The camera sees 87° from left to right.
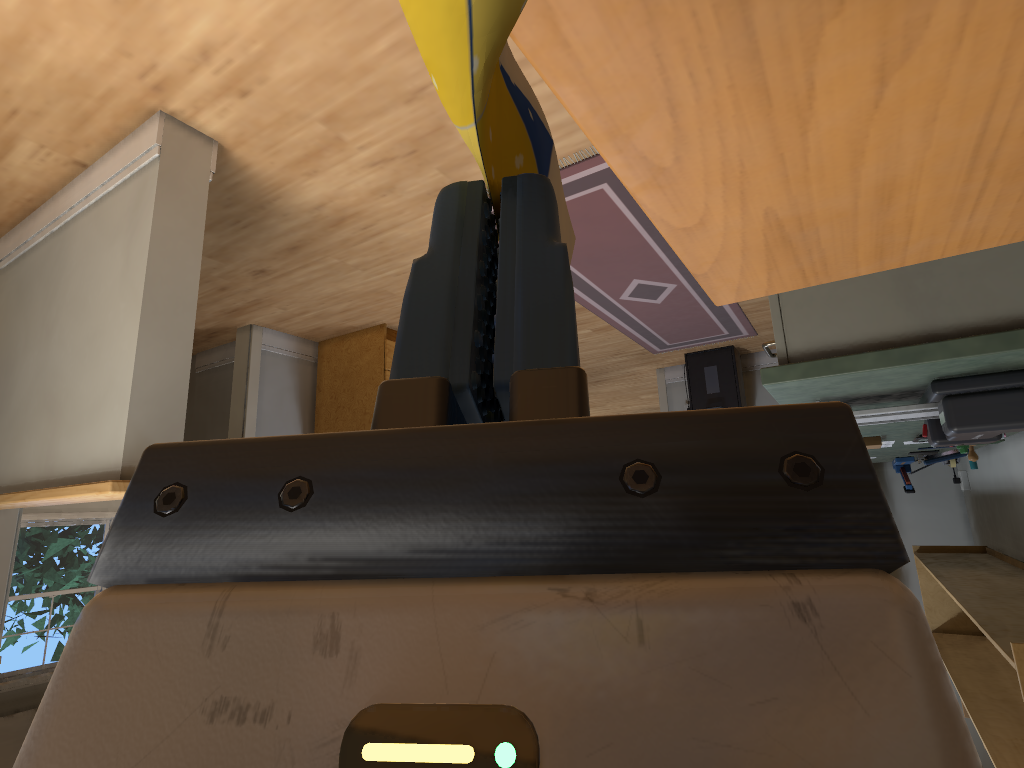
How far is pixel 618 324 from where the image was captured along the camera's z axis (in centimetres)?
302.5

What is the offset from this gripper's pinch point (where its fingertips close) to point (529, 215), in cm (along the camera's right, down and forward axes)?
(0.4, 0.1, -2.5)

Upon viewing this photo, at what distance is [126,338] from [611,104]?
1.321 m

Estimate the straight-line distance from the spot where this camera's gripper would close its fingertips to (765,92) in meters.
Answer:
0.269

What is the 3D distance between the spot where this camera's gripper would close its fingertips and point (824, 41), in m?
0.261

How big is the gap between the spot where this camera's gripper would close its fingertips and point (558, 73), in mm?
212

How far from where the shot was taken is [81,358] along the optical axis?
53.47 inches

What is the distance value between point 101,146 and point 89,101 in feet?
0.605

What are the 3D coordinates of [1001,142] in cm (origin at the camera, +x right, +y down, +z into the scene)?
(32.7, -16.1, 36.1)

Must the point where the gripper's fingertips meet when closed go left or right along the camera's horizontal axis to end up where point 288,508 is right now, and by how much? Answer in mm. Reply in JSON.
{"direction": "left", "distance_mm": 27}

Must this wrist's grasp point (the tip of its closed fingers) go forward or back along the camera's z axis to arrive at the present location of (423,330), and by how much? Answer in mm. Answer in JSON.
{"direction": "back", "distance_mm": 37}

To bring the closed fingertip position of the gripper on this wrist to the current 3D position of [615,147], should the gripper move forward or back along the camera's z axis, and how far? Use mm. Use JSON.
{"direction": "forward", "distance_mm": 224}

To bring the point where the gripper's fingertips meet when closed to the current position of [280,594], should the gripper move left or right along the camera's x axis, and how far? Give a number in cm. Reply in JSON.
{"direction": "left", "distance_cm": 2.5}

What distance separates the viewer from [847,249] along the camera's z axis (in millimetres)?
509

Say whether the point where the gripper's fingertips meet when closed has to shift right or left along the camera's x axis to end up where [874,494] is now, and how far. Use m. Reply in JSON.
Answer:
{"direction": "right", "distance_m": 0.040}

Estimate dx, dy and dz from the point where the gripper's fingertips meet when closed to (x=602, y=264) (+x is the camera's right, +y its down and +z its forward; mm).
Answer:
(380, -468, 2134)

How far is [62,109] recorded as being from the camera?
1316mm

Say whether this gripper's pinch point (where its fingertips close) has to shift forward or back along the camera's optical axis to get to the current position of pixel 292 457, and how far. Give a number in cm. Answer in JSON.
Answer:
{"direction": "back", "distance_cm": 5.5}

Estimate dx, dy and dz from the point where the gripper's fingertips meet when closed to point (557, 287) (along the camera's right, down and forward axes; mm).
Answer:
(9, 16, -37)
